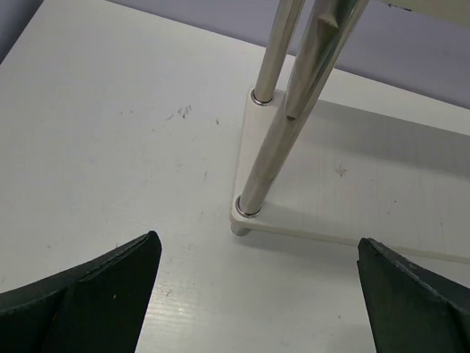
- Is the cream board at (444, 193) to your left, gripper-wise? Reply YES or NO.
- NO
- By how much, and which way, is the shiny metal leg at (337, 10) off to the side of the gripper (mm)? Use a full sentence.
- The side-to-side move that centers the gripper on the shiny metal leg at (337, 10) is 36 mm to the right.
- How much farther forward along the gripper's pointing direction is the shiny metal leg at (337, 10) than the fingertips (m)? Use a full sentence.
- Looking down the gripper's axis, the fingertips are behind the shiny metal leg at (337, 10) by 0.096 m.
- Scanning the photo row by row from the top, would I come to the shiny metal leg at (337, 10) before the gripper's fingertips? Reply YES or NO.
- YES.
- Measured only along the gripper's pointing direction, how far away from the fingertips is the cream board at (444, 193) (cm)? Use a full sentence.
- Moving straight along its axis, the tool tip reaches the level of the cream board at (444, 193) after 22.7 cm.
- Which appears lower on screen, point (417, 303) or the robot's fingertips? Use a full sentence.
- In the image, point (417, 303) appears lower than the robot's fingertips.
